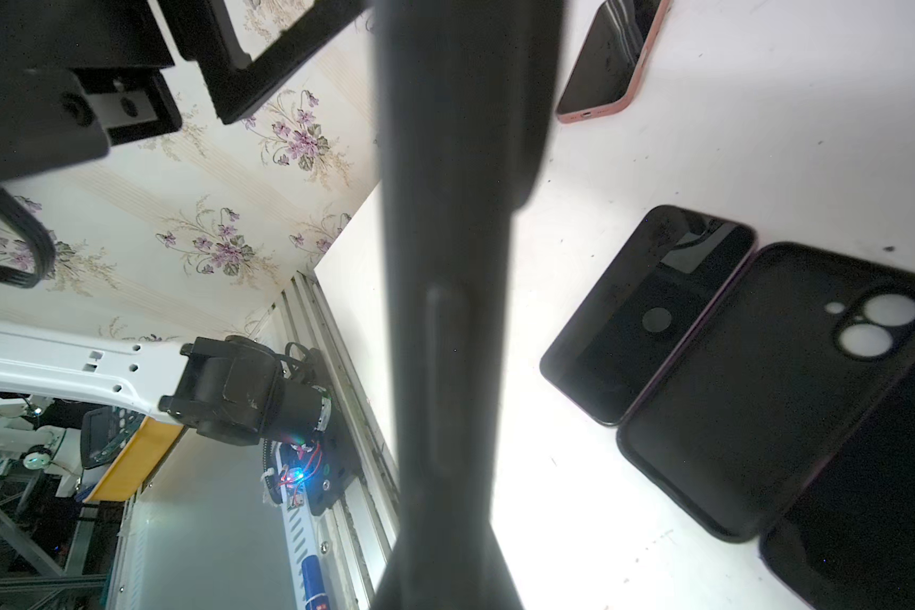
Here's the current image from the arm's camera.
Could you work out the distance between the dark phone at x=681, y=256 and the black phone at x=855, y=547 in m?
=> 0.158 m
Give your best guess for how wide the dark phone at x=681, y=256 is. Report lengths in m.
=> 0.068 m
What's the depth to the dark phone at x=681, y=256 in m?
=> 0.242 m
